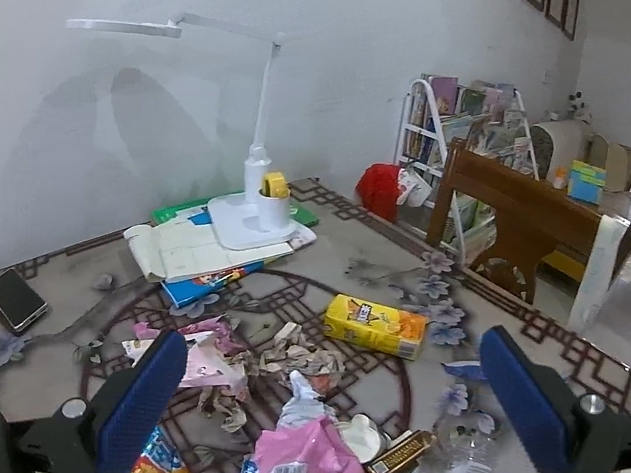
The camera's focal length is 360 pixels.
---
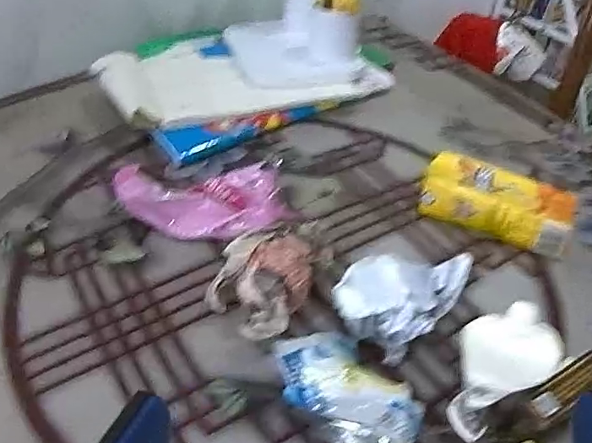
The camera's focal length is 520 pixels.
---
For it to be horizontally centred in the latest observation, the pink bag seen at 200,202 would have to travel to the right.
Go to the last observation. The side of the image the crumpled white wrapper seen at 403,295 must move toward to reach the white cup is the right.
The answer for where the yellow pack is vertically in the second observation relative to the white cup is up.
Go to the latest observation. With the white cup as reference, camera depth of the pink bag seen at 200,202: farther.
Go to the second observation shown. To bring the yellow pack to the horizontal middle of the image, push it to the left.
